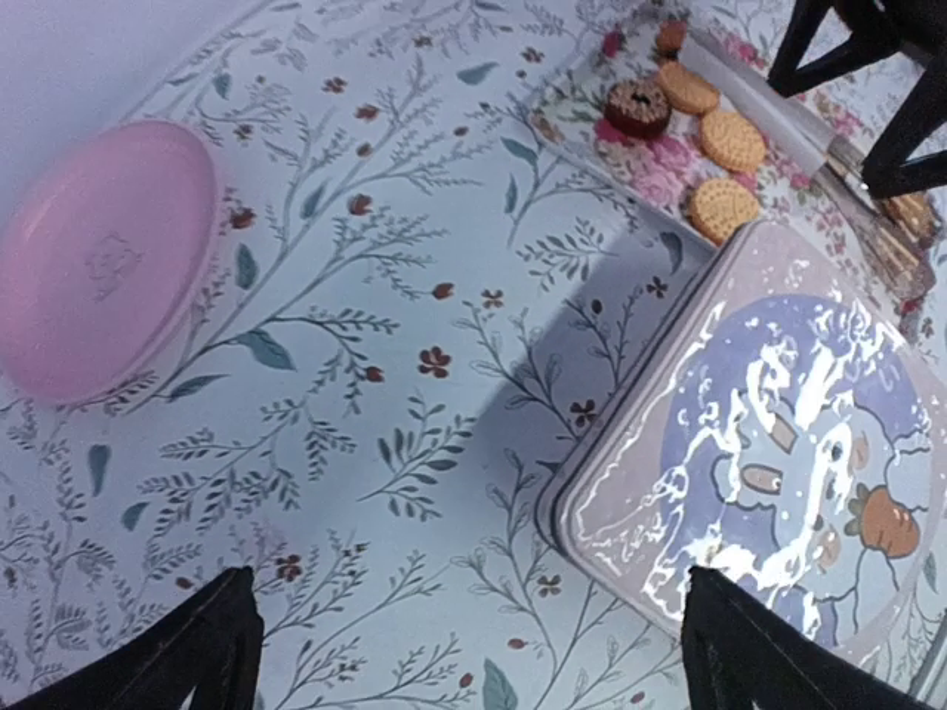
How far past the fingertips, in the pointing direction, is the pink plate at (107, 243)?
About 21.1 centimeters.
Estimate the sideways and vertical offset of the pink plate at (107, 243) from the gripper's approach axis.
24.1 centimeters left; 3.3 centimeters up.
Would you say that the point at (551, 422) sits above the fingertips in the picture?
Yes.
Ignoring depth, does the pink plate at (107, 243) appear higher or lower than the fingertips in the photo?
Higher.
